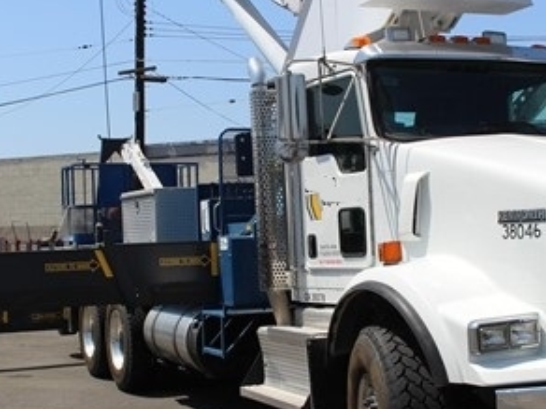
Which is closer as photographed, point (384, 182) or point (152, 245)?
point (384, 182)

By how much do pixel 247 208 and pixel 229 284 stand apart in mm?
1160

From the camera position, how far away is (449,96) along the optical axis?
7.11 m

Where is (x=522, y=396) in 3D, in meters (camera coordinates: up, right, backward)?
(-1.00, 1.29, -5.17)

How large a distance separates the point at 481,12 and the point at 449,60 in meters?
1.08

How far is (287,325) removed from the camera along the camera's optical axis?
8.01 meters

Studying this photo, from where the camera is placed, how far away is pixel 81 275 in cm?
817

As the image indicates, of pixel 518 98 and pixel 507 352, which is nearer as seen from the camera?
pixel 507 352

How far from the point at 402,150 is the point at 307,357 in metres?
1.56

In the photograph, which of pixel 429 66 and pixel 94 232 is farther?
pixel 94 232

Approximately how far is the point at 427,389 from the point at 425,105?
219 centimetres

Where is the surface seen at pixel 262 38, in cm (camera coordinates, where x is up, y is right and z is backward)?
(176, -11, -1068)

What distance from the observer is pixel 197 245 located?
28.9ft

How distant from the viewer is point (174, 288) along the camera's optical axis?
28.4ft

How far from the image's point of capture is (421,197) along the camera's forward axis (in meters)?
6.44

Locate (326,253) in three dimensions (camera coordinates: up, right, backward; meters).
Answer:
(-0.36, 0.39, -7.44)

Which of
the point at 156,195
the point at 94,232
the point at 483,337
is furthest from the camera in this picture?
the point at 94,232

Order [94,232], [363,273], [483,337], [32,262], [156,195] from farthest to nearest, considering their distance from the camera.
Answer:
[94,232] > [156,195] > [32,262] > [363,273] > [483,337]

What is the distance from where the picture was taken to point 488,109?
7181 millimetres

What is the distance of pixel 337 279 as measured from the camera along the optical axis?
7.32 m

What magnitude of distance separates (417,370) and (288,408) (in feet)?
5.06

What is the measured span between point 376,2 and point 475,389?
3346 millimetres

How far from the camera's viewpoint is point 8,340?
55.4ft
